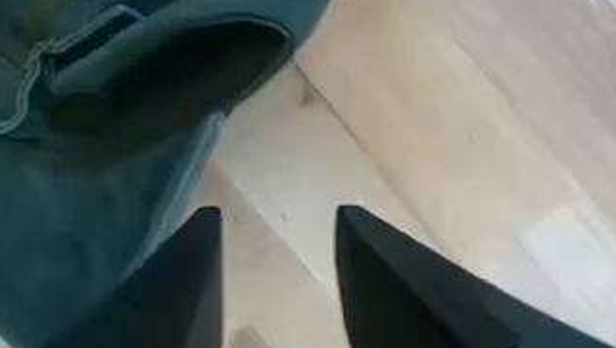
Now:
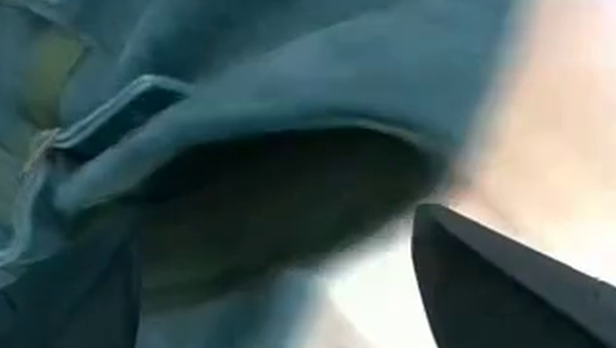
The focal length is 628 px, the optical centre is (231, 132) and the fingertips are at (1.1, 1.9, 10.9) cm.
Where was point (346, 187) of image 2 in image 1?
[236, 64]
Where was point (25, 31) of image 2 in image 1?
out of view
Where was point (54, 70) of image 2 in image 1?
[47, 1]
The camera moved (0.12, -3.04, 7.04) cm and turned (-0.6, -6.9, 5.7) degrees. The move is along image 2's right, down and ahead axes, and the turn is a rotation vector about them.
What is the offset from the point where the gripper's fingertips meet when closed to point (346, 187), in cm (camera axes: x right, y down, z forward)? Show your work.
Same point in image 1: (236, 64)
Lens distortion: small
Corrected for the turn = (236, 64) rotated by (0.6, 6.9, -5.7) degrees = (305, 53)
Disparity in y = 53 - 187 = -134 px
Pixels from centre = 53 - 132 = -79 px
Depth = (focal length · move down - pixels from centre · move ahead) / disparity = (628 · (-3.04) - (-79) · 7.04) / (-134) = (-1909.12 - (-556.16)) / (-134) = -1352.96 / (-134) = 10.1 cm
Right of the camera = (x - centre x) · depth / focal length = (346 - 231) · 10.1 / 628 = 1.8 cm
Down from the camera = (y - centre y) · depth / focal length = (187 - 132) · 10.1 / 628 = 0.9 cm
From the fingertips = (right, down, depth) - fingertips = (1.8, 0.9, 10.1) - (1.1, 1.9, 10.9) = (0.7, -1.0, -0.8) cm
Is that point where the fingertips would close? maybe
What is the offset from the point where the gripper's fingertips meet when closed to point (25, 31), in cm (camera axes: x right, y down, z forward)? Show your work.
Same point in image 1: out of view, so can't triangulate
Depth by eye ≈ 16.2 cm
Right of the camera = (x - centre x) · depth / focal length = (25 - 231) · 16.2 / 628 = -5.3 cm
Down from the camera = (y - centre y) · depth / focal length = (31 - 132) · 16.2 / 628 = -2.6 cm
From the fingertips = (right, down, depth) - fingertips = (-5.3, -2.6, 16.2) - (1.1, 1.9, 10.9) = (-6.4, -4.5, 5.3) cm
Is that point where the fingertips would close? no
